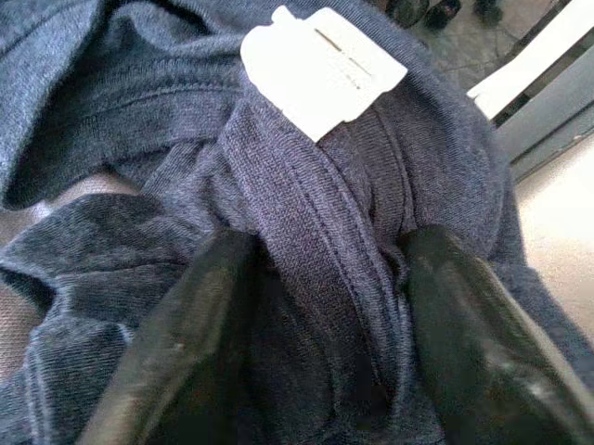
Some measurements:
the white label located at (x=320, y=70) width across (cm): 3.1
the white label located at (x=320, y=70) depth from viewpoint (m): 0.090
